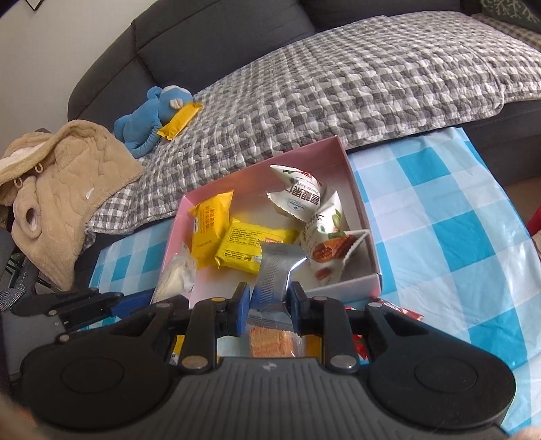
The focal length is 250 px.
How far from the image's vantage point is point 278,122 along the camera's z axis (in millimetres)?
348

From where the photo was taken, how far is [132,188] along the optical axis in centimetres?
57.5

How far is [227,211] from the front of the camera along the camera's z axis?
1.117 ft

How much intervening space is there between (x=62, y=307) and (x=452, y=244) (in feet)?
1.14

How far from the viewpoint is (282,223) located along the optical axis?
1.021 feet

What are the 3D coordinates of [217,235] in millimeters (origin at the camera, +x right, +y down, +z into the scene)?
(-62, 6, 300)

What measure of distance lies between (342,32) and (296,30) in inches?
6.58

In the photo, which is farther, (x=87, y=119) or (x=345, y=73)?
(x=87, y=119)

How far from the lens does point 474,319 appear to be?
151 mm

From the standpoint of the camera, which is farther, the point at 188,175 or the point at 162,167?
the point at 162,167

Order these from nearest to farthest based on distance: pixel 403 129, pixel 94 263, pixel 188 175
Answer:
pixel 403 129
pixel 188 175
pixel 94 263

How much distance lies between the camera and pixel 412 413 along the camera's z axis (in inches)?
1.37

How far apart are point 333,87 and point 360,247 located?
0.819 ft

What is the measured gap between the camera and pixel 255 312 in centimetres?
13.6

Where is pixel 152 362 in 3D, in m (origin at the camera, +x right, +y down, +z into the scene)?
(-0.029, 0.033, 0.052)

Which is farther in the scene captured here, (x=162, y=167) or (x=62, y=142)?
(x=62, y=142)

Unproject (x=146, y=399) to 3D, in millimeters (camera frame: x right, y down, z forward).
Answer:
(-26, 36, 40)

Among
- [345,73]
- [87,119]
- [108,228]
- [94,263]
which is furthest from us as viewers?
[87,119]

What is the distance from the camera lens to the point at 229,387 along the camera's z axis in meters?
0.05

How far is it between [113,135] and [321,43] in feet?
2.29

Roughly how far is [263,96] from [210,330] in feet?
1.36

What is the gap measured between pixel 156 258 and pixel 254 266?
235 mm

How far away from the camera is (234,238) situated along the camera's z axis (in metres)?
0.28
